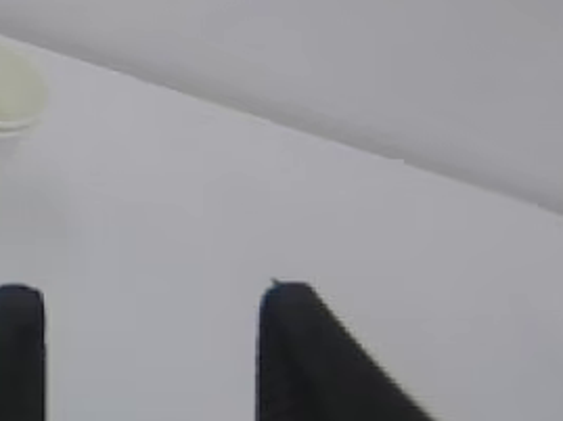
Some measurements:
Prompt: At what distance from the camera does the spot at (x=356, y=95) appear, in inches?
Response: 29.0in

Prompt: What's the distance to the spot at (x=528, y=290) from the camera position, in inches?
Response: 26.9in

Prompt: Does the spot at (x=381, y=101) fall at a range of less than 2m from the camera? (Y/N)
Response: Y

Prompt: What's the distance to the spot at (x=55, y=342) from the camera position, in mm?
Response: 412mm

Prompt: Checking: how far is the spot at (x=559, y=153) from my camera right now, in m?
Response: 0.825m

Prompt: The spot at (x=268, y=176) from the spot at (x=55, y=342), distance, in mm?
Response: 241mm

